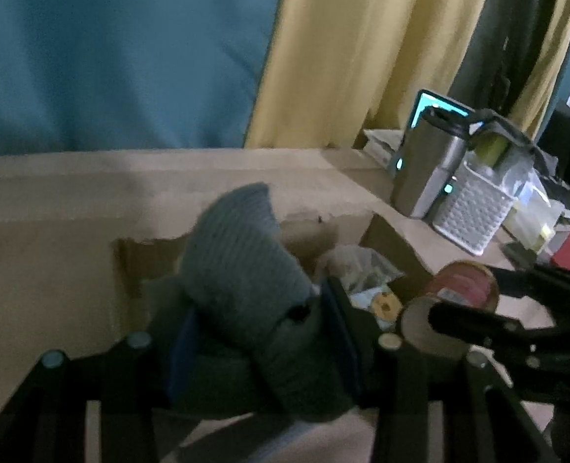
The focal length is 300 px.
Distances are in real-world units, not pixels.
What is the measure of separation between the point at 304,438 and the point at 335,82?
0.481 meters

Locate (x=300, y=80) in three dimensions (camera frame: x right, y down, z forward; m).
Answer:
(0.028, -0.235, 0.434)

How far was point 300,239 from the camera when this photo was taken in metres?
0.273

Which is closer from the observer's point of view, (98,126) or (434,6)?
(98,126)

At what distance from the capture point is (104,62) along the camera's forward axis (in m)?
0.296

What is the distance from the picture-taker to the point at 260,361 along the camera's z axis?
0.325ft

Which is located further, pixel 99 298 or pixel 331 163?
pixel 331 163

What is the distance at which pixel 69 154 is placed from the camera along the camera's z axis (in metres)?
0.366

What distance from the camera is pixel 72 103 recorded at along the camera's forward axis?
1.040 feet

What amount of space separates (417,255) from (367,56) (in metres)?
0.367

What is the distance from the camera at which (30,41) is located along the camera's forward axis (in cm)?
21.8

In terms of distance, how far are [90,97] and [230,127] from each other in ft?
0.746

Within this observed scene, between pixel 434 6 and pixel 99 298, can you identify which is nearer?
pixel 99 298

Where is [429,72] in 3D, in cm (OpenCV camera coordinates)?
(30.2, -31.5, 50.6)

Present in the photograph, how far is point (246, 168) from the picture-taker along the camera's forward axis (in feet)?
1.486

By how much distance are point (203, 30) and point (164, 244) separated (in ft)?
0.961

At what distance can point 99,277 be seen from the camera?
24.3 centimetres
